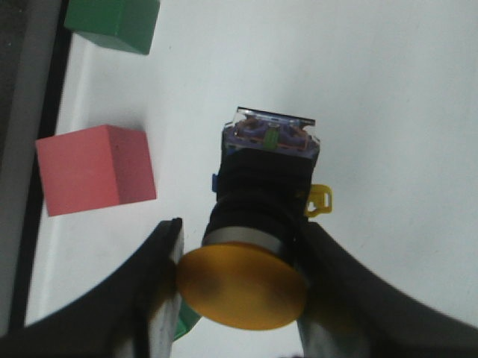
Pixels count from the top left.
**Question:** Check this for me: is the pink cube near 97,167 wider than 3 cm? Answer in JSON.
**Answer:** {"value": true}

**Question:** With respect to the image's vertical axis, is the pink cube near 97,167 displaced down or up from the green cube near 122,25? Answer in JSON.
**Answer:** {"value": "down"}

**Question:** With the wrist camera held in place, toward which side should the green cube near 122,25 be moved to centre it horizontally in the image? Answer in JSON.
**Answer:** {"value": "right"}

